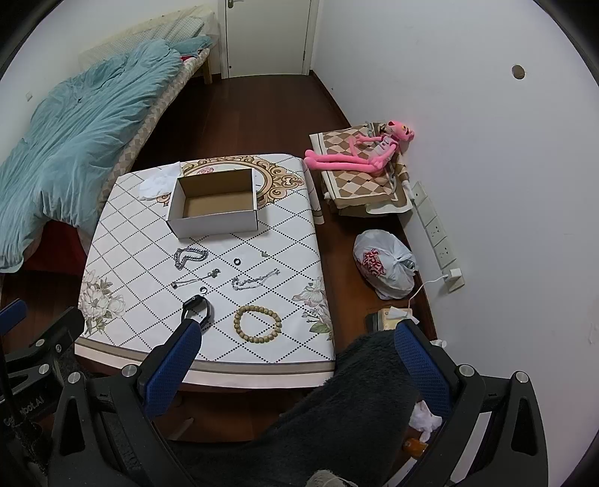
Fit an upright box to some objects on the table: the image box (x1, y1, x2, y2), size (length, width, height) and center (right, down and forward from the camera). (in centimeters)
- white cardboard box: [166, 168, 258, 239]; [18.8, 14.2, 7.1]; [-18.5, -8.9, 46.5] cm

